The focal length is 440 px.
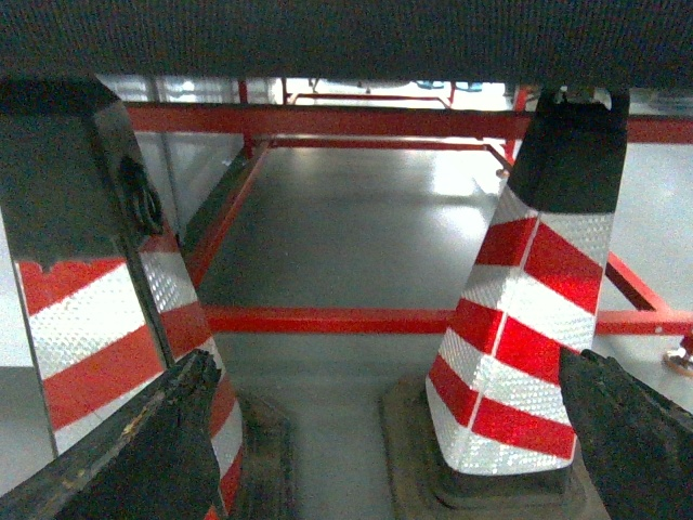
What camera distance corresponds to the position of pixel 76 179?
347mm

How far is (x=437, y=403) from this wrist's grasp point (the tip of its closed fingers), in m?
0.658

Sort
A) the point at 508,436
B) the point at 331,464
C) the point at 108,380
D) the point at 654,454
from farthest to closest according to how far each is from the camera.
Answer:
1. the point at 331,464
2. the point at 508,436
3. the point at 108,380
4. the point at 654,454

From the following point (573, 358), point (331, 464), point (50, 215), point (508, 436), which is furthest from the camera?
point (331, 464)

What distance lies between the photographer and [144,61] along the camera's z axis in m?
0.121

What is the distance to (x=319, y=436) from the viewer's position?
0.811 m

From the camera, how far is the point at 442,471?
0.706 meters

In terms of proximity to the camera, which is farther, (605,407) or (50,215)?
(50,215)

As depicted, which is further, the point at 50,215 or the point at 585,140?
the point at 585,140

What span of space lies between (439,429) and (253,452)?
0.309 meters

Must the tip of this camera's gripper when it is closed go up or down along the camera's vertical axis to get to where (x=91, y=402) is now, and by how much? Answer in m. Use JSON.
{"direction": "down", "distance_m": 0.109}

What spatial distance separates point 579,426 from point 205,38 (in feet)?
0.435

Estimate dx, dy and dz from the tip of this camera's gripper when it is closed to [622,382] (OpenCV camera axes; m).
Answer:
(0.042, -0.001, -0.017)

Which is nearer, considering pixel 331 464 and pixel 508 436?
pixel 508 436

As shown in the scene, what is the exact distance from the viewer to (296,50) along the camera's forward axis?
0.120 metres

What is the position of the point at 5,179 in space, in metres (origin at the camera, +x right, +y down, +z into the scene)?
(-0.273, -0.071, 0.339)

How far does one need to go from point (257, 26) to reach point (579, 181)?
0.460m

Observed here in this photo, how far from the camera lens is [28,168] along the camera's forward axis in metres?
0.337

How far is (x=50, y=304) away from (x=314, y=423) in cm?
55.6

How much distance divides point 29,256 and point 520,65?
408 mm

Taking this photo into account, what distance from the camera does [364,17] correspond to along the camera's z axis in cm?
11.4

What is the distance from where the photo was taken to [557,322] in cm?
55.2

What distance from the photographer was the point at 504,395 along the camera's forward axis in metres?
0.596

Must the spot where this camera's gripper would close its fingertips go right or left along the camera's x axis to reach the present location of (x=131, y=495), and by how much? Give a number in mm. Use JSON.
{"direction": "left", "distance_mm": 42}

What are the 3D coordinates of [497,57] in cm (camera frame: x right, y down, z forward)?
(4.0, -6.0, 12.4)

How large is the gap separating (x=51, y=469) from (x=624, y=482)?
0.100 meters

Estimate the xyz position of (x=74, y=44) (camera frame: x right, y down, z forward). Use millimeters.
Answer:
(-76, -61, 117)
